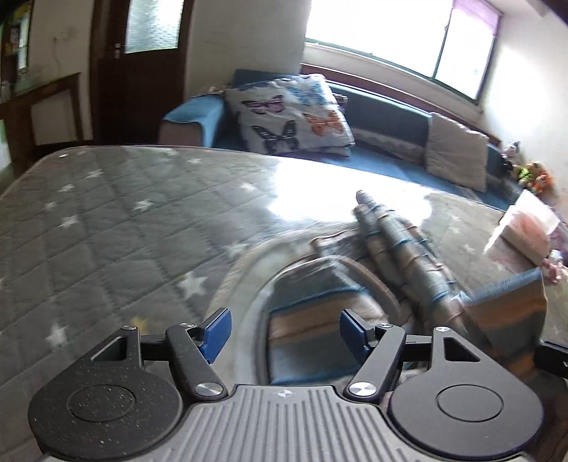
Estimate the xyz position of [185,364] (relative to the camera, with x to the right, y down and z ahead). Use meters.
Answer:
(-0.030, 0.034, 0.070)

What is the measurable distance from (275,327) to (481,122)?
10.452ft

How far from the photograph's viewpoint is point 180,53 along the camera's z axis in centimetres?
130.9

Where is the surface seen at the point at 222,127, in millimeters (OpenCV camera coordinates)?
(-324, -625, 1218)

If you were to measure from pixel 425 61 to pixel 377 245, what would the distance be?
2.782 meters

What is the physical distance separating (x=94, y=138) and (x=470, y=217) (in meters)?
2.438

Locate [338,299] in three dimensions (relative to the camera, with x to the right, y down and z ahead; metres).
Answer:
(0.037, 0.035, 0.181)

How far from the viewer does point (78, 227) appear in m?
0.229

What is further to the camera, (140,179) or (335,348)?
(140,179)

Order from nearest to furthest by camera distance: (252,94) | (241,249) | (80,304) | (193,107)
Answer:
1. (80,304)
2. (241,249)
3. (193,107)
4. (252,94)

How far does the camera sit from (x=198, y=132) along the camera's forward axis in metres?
0.945

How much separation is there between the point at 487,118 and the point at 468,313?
3.045 metres

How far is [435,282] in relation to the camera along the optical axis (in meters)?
0.189

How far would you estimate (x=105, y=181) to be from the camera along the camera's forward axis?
0.984 ft

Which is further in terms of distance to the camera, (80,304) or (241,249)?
(241,249)

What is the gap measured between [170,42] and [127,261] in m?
2.163

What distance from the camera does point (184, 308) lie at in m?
0.191

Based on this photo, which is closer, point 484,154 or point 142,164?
point 142,164

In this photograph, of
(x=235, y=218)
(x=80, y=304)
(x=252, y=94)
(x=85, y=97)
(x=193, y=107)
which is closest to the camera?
(x=80, y=304)

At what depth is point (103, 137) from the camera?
169.1 cm

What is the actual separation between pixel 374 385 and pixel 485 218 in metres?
0.564

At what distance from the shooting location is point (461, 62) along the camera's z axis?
1.763m

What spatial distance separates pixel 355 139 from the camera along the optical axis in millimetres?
1603
